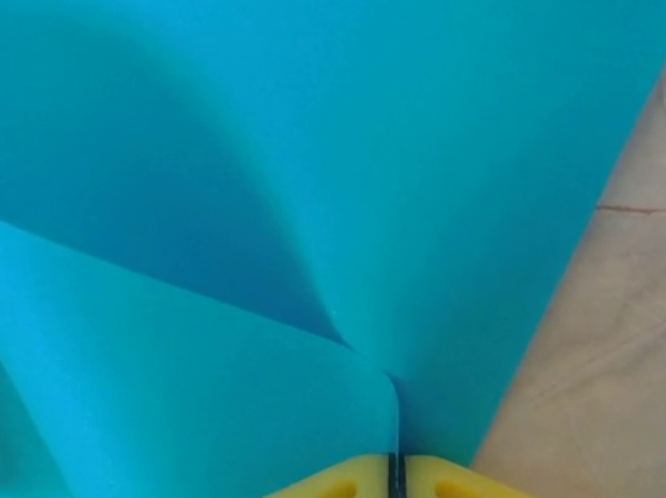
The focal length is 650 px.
Seen from the camera, the spot at pixel (x=298, y=366) lies further off than the spot at pixel (x=650, y=25) by about 3.3 cm.
The camera is separated from the spot at pixel (x=20, y=374) by 12.7 cm.
The distance of the spot at pixel (x=223, y=122) from the spot at pixel (x=434, y=146) is about 3.1 cm.
The actual distance between the spot at pixel (x=298, y=366) and the spot at pixel (x=650, y=25) is close to 6.4 cm.
